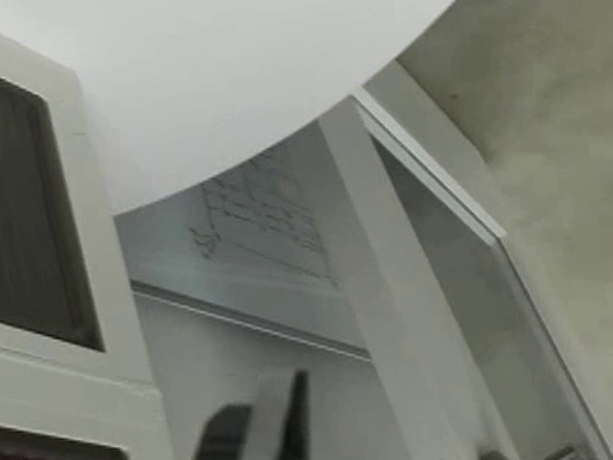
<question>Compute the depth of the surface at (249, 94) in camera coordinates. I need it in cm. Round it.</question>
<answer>~80 cm</answer>
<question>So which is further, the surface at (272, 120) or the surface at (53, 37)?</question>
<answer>the surface at (272, 120)</answer>
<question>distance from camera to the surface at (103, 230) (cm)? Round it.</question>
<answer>~67 cm</answer>
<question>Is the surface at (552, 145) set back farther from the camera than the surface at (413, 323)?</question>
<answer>yes</answer>
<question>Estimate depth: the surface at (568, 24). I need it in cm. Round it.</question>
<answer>~195 cm</answer>
